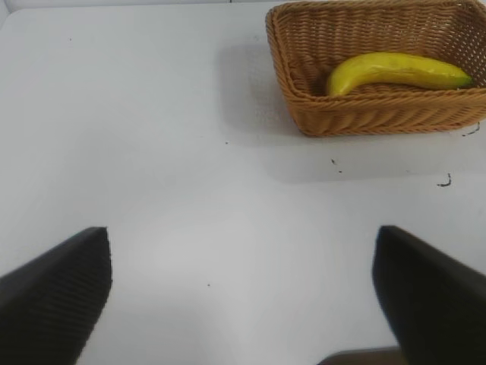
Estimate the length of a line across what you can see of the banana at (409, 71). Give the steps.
Physical size ≈ 17.1 cm
Edges: (329, 76), (460, 68)
Apparent size = sqrt((460 - 329)^2 + (76 - 68)^2) = 131 px
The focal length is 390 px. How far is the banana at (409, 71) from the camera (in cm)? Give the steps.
Depth = focal length * physical size / apparent size = 390 * 17.1 / 131 = 50.9 cm
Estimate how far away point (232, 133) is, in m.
0.488
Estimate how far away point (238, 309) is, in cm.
35.1
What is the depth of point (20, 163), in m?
0.448
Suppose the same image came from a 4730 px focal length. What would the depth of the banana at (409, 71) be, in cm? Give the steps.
Depth = focal length * physical size / apparent size = 4730 * 17.1 / 131 = 617.4 cm
